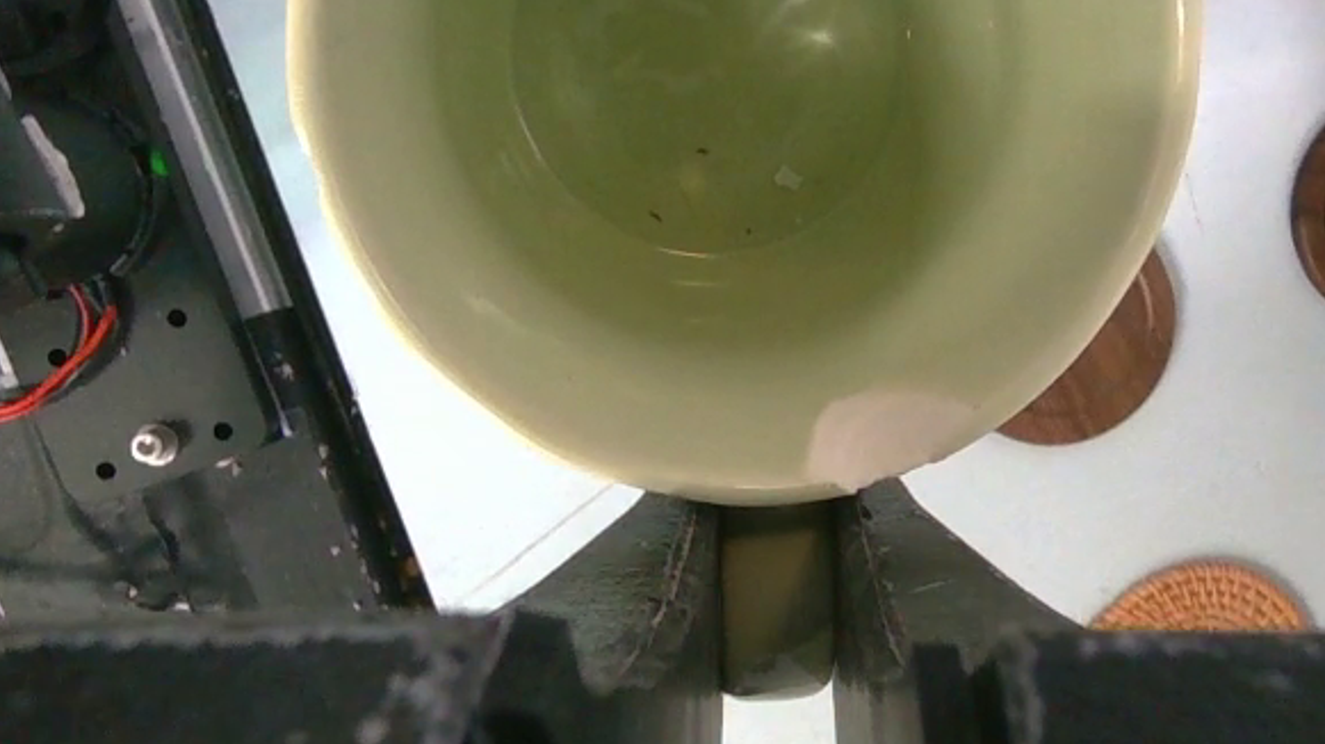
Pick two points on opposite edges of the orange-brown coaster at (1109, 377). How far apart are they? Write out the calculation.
Real size: about 7.2 cm
Edges: (1047, 443), (1174, 297)
Size in pixels = sqrt((1174 - 1047)^2 + (443 - 297)^2) = 194 px
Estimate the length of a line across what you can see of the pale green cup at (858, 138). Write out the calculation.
Real size: about 8.9 cm
Edges: (304, 138), (1184, 138)
Size in pixels = 1184 - 304 = 880 px
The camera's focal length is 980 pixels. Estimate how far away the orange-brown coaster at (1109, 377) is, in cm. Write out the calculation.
Distance from the camera = focal length * real size / size in pixels = 980 * 7.2 / 194 = 36.4 cm
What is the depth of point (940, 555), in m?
0.09
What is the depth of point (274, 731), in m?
0.03
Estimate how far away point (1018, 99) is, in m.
0.12
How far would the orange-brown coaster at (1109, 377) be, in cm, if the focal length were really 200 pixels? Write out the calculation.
Distance from the camera = focal length * real size / size in pixels = 200 * 7.2 / 194 = 7.4 cm
